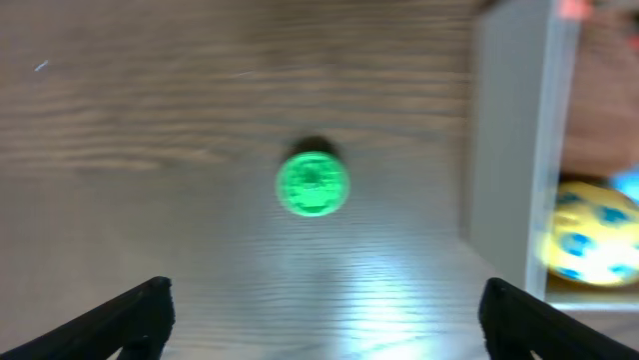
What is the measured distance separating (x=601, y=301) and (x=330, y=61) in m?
0.242

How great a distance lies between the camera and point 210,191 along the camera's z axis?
11.24 inches

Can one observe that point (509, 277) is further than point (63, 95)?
No

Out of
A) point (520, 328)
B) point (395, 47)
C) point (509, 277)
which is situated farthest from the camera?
point (395, 47)

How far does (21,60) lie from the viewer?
27.1cm

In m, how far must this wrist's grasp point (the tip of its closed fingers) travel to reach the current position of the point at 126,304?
0.050

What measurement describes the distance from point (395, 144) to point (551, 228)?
0.412ft

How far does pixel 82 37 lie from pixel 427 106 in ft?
0.957

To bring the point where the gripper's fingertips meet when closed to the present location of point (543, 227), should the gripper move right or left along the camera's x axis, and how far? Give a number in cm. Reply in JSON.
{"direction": "right", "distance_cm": 13.6}

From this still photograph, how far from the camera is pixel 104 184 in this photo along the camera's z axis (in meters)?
0.287

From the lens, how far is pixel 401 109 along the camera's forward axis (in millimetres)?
268

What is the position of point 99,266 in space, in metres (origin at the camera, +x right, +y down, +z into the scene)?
(-0.209, 0.080, 0.301)

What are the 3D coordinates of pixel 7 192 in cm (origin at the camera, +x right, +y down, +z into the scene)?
(-28.6, 1.1, 29.1)

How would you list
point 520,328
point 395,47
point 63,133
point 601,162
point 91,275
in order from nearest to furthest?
point 520,328 < point 601,162 < point 395,47 < point 63,133 < point 91,275

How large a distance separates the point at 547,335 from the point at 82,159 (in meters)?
0.342

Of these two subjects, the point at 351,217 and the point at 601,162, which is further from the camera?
the point at 351,217

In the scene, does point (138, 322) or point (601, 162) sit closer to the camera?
point (138, 322)

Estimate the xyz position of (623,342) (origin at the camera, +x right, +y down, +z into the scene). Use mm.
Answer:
(279, 150, 299)

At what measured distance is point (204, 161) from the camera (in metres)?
0.281

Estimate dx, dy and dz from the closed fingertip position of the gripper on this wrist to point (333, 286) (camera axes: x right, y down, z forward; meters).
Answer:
(0.011, 0.063, 0.202)

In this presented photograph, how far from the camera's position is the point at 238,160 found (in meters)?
0.280

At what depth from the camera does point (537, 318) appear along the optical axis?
0.073m

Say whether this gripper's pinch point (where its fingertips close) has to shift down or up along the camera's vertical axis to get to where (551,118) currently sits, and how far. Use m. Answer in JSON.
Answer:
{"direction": "up", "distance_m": 0.066}

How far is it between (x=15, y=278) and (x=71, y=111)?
0.567 feet

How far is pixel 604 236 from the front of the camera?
178 millimetres

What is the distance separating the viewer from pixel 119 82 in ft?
0.890

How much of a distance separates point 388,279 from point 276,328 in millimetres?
117
